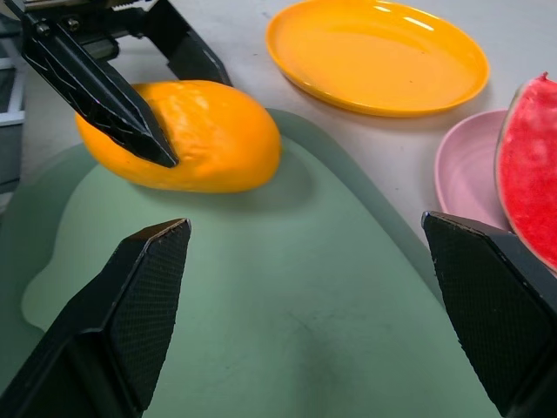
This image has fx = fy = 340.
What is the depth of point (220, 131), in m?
0.17
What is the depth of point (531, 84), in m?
0.18
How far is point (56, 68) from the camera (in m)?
0.14
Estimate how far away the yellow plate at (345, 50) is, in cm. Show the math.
Real size ≈ 19.1 cm
Edge pixels: (266, 35), (487, 79)
Size in pixels = sqrt((487 - 266)^2 + (79 - 35)^2) = 225 px
Distance = focal length * real size / size in pixels = 340 * 19.1 / 225 = 28.9 cm
